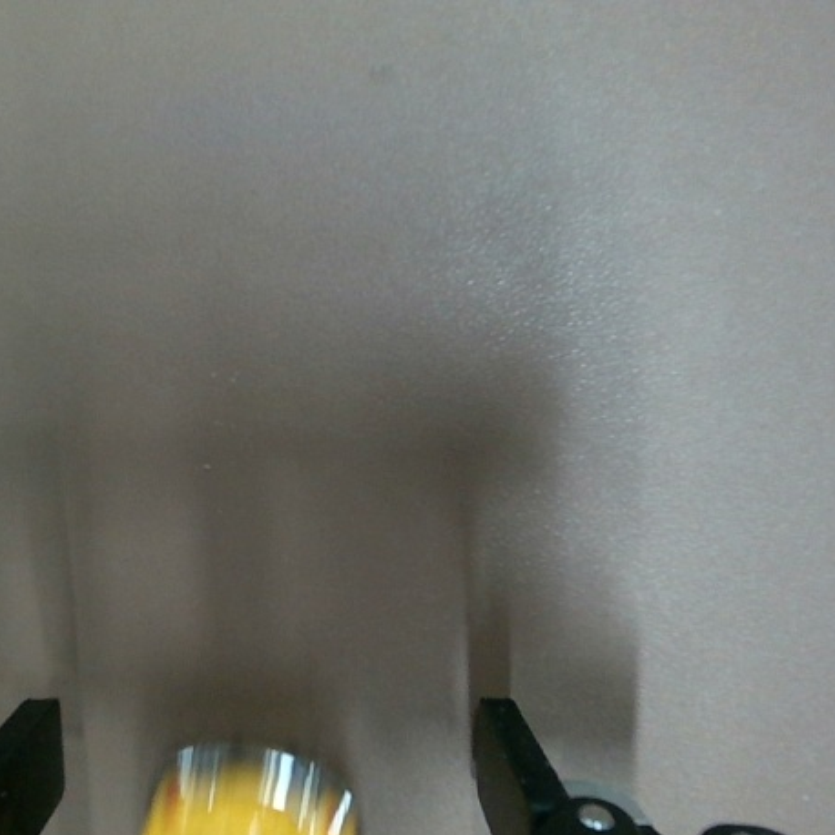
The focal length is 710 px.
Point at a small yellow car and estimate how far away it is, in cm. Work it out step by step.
Location: (234, 810)
Edge pixels: (150, 809), (352, 809)
Size in the image = 352 − 150 = 202 px
Actual size ≈ 4.3 cm
Distance from the camera = focal length × actual size ÷ size in the image = 710 × 4.3 ÷ 202 = 15.1 cm
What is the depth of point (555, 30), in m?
0.13
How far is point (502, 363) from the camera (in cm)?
13.5
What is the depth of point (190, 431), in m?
0.15
